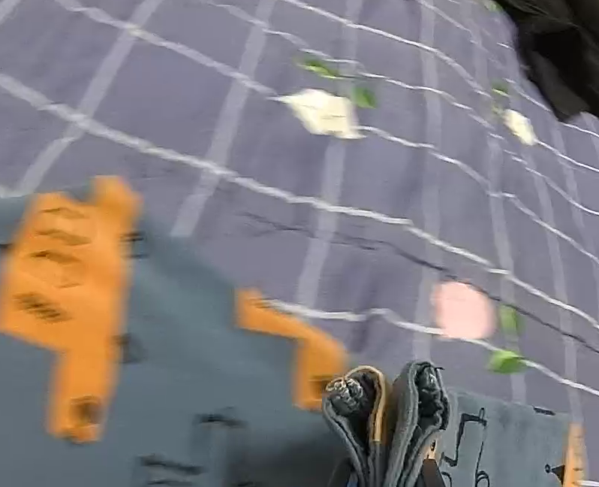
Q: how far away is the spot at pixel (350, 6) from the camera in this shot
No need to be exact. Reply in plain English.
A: It's roughly 43cm from the lens.
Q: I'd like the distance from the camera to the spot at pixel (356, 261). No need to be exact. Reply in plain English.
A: It's 27cm away.
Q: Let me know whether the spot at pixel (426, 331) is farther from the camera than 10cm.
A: yes
